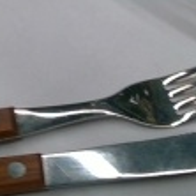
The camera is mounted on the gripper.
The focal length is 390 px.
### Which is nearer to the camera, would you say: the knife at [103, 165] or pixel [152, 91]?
That's the knife at [103, 165].

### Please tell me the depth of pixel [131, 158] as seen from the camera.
14.8 cm or so.

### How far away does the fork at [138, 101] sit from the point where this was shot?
The fork at [138, 101] sits about 16.5 cm away.

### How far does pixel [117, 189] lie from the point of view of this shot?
Around 14.5 cm.

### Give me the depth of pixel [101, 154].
Roughly 14.8 cm from the viewpoint.

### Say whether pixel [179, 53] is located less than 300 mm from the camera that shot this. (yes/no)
Yes.

